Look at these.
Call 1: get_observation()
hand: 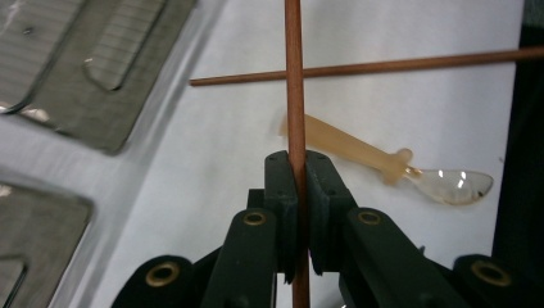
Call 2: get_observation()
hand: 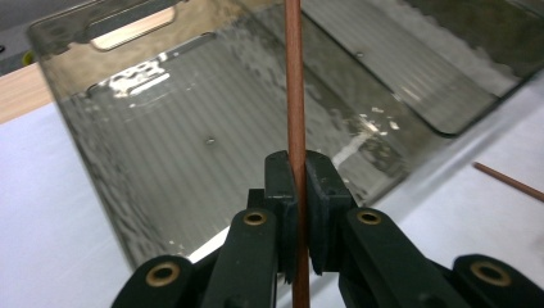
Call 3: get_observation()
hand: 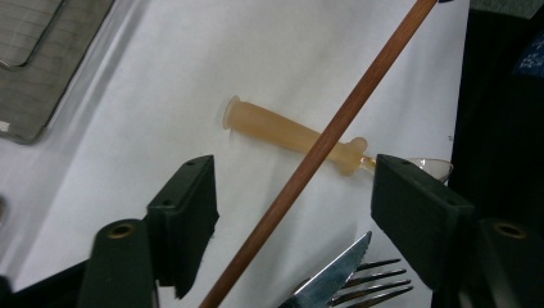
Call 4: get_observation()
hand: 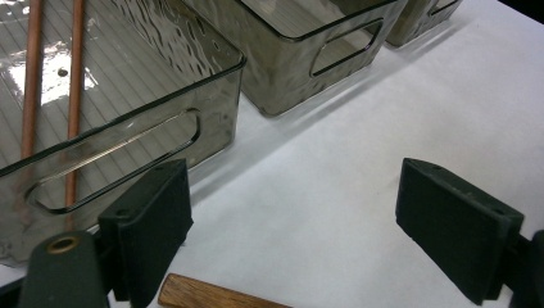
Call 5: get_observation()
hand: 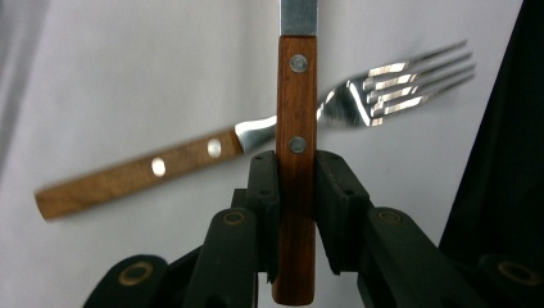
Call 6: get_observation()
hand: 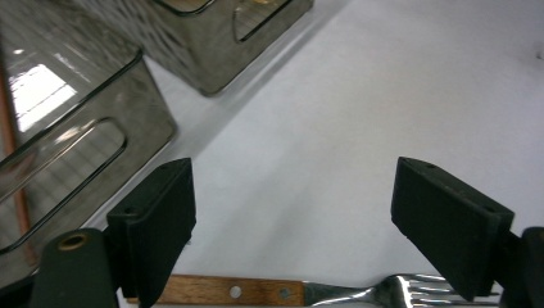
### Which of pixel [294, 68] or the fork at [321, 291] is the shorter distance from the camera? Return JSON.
{"estimate": "fork at [321, 291]"}

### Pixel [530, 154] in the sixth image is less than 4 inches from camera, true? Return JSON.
{"estimate": false}

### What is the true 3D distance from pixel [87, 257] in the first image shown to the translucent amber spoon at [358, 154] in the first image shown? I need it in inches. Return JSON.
{"estimate_in": 7.3}

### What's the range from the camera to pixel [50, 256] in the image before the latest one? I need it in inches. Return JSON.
{"estimate_in": 5.4}

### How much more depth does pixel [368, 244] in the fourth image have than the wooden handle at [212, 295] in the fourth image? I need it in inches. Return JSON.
{"estimate_in": 1.6}

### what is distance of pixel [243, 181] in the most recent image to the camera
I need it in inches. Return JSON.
{"estimate_in": 7.6}

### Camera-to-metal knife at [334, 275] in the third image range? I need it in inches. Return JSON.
{"estimate_in": 5.6}

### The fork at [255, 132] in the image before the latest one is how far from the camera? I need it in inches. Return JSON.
{"estimate_in": 5.0}

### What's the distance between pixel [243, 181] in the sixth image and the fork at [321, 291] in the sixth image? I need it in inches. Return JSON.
{"estimate_in": 3.3}

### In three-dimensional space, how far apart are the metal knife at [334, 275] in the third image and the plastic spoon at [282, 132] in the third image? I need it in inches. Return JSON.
{"estimate_in": 3.2}

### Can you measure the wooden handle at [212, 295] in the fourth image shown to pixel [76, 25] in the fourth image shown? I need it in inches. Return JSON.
{"estimate_in": 10.0}

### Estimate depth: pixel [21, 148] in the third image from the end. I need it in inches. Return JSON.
{"estimate_in": 7.1}

